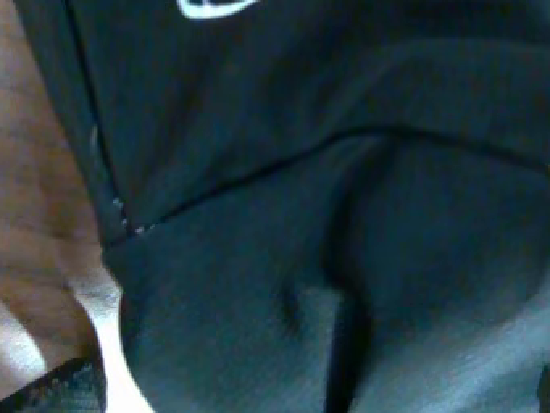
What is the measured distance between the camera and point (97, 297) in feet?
0.322

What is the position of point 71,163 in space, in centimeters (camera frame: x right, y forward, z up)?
(-3.4, 9.1, 0.7)

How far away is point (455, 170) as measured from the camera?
0.090m

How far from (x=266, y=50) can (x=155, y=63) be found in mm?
16

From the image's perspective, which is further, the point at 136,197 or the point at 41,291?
the point at 41,291

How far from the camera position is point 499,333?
9.7 centimetres

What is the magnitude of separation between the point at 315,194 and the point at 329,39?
0.081ft

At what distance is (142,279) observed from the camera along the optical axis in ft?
0.256

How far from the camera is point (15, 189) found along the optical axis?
0.295 feet

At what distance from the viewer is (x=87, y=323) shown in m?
0.099

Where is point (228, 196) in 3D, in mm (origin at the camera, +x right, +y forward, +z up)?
(-7, 79, 2)

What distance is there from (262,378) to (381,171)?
40mm

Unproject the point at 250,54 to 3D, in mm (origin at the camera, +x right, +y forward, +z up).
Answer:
(-3, 79, 23)

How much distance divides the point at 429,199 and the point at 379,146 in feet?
0.043

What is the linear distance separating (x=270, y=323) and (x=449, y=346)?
34 mm

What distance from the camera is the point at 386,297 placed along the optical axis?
3.55 inches

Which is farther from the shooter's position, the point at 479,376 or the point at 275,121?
the point at 479,376

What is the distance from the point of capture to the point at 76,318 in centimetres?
9.8

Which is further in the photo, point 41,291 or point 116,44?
point 41,291

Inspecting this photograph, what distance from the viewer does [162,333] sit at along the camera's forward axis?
8.1 cm

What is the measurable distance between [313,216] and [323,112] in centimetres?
1.7
